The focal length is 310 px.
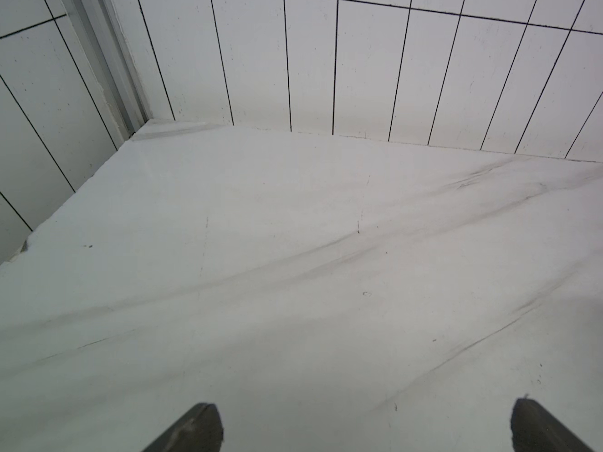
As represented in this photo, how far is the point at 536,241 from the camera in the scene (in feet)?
0.842

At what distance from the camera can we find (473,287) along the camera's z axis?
0.224 m

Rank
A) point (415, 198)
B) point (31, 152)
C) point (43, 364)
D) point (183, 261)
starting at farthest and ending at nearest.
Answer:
point (31, 152) > point (415, 198) > point (183, 261) > point (43, 364)

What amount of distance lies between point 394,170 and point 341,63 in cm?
12.9

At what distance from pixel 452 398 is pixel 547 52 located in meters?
0.367

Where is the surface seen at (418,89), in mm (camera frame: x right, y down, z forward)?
(142, -153, 353)

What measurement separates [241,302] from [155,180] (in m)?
0.167

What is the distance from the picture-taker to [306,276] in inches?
9.29

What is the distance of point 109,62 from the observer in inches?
15.57

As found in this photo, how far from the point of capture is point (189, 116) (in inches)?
16.52

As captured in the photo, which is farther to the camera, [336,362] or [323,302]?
[323,302]

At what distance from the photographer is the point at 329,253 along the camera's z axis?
9.93 inches

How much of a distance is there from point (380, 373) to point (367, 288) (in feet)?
0.199

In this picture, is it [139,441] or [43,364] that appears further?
[43,364]

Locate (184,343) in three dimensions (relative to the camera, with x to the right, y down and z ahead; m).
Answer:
(-0.071, 0.069, 0.203)

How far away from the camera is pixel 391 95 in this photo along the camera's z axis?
361 millimetres

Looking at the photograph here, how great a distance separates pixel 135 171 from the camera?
33.4cm

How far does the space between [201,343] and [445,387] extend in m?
0.155

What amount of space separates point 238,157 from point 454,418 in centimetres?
30.4

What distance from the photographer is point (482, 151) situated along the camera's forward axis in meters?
0.378

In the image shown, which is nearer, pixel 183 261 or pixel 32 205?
pixel 183 261

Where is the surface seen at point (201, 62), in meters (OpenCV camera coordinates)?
(-0.110, -0.175, 0.381)

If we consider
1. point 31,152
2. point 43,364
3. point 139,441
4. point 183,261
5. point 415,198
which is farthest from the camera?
point 31,152
